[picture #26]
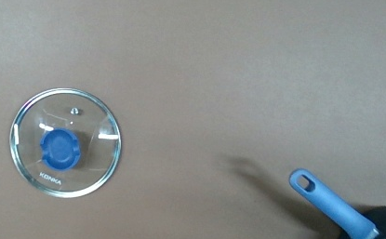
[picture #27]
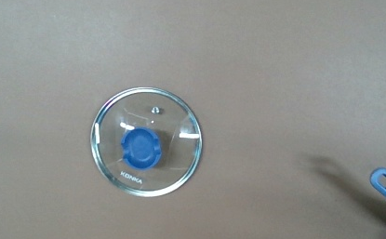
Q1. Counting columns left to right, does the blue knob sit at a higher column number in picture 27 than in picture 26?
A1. Yes.

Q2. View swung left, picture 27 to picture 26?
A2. No.

